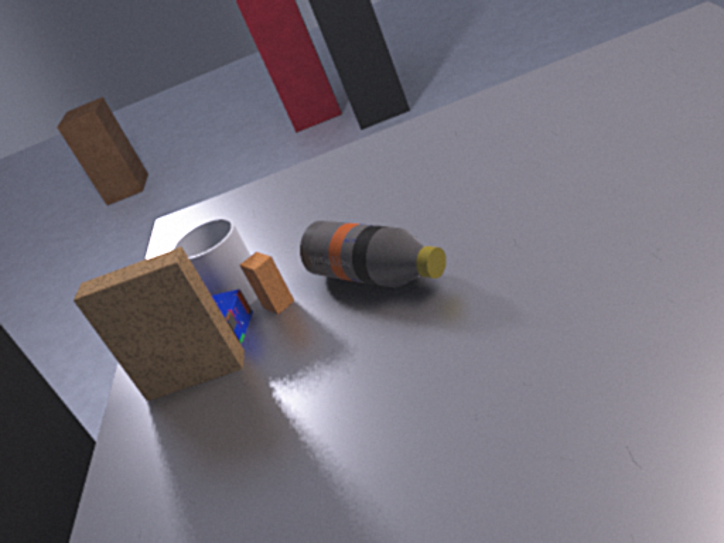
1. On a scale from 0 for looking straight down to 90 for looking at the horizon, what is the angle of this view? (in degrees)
About 58°.
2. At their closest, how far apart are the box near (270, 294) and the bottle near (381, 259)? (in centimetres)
About 2.7 cm.
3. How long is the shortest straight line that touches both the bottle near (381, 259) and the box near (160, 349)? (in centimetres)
About 10.7 cm.
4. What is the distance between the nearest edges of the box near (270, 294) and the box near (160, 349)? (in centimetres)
About 5.6 cm.
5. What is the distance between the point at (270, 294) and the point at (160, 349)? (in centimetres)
About 12.7 cm.
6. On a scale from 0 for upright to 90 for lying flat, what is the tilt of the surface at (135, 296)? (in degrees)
About 0°.
